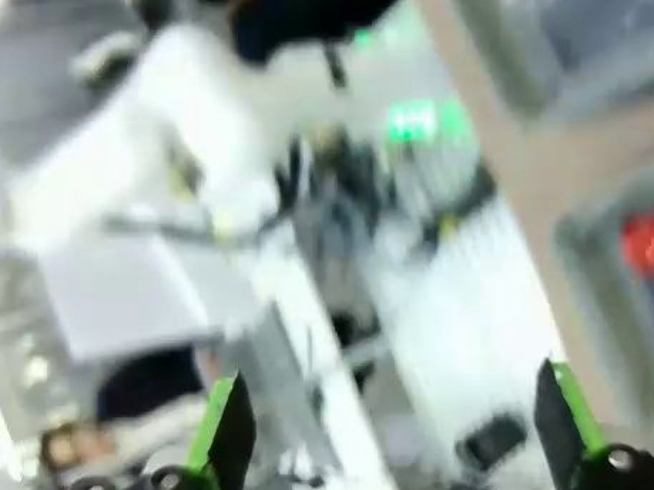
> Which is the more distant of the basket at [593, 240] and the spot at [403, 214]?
The spot at [403, 214].
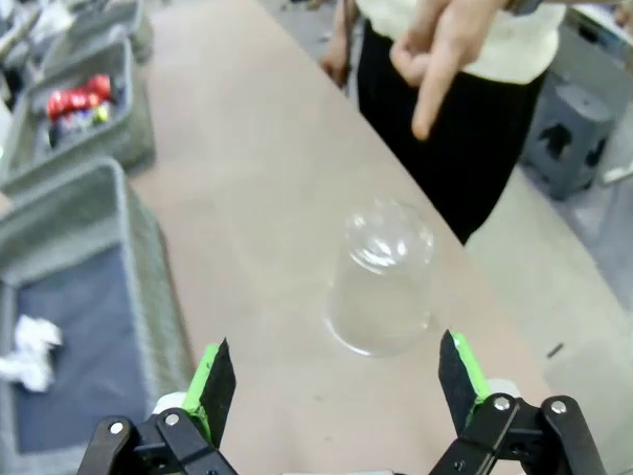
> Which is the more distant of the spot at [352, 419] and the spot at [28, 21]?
The spot at [28, 21].
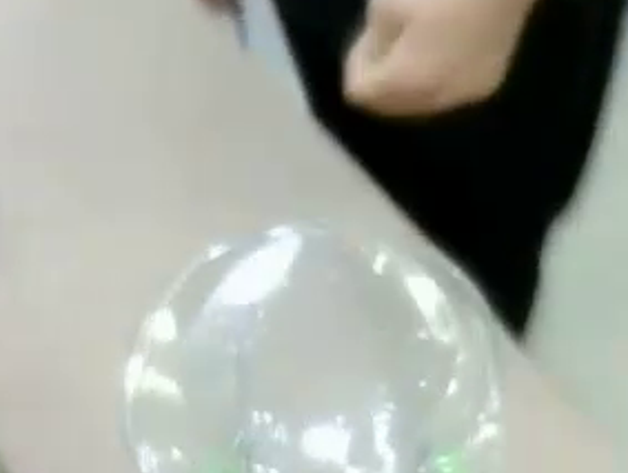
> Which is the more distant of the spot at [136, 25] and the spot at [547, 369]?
The spot at [547, 369].
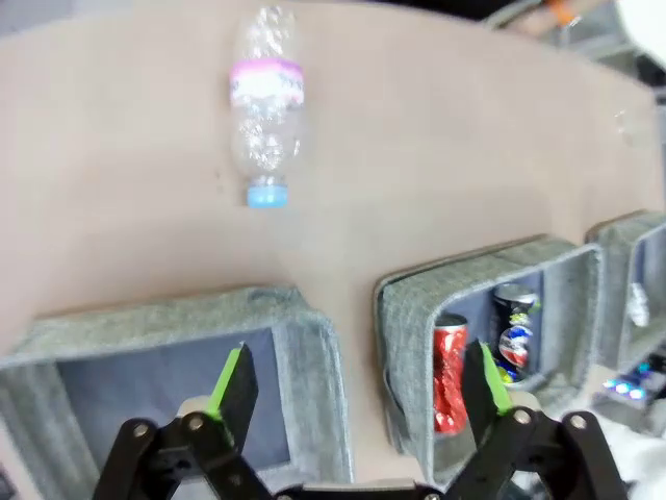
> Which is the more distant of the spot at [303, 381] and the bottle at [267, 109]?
The spot at [303, 381].
